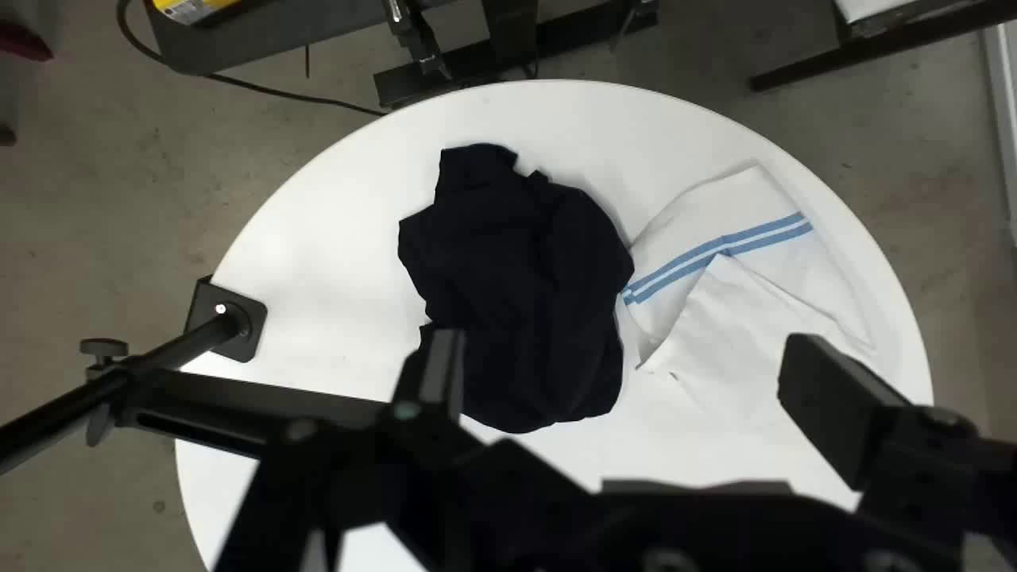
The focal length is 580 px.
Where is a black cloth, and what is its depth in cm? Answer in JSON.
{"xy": [513, 255], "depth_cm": 58.1}
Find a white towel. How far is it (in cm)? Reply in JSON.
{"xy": [732, 217], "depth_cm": 63.6}
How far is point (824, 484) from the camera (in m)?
0.71
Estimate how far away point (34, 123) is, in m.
1.44
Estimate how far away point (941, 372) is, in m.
1.52
